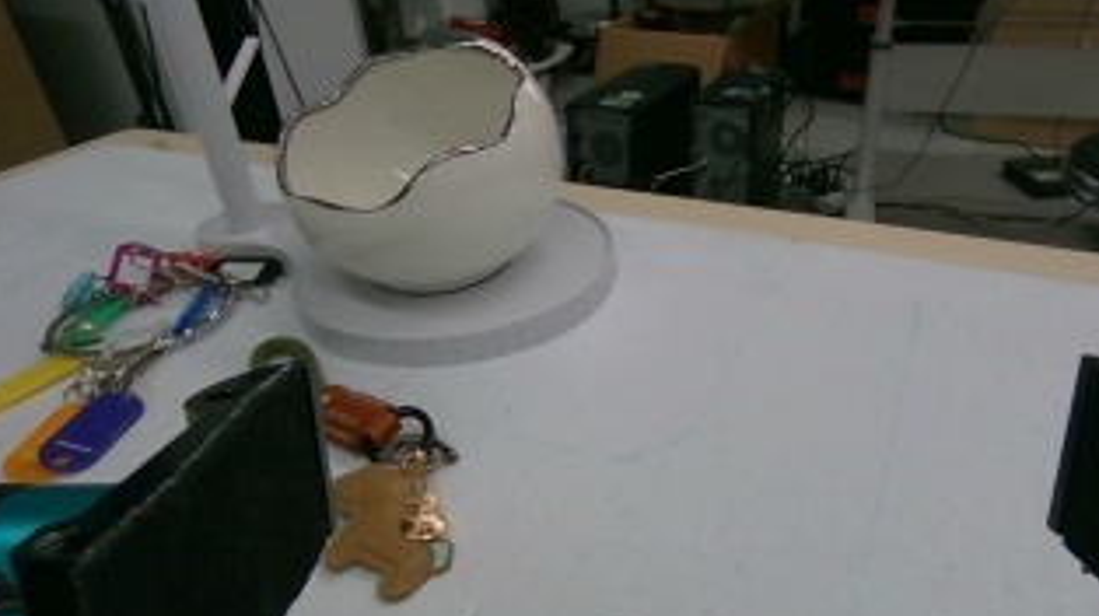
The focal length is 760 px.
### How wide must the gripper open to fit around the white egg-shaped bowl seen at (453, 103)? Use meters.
0.121 m

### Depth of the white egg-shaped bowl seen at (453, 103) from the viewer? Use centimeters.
38.5 cm

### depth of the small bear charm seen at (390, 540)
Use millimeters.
250 mm

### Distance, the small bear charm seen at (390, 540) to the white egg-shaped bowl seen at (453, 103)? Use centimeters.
23.3 cm

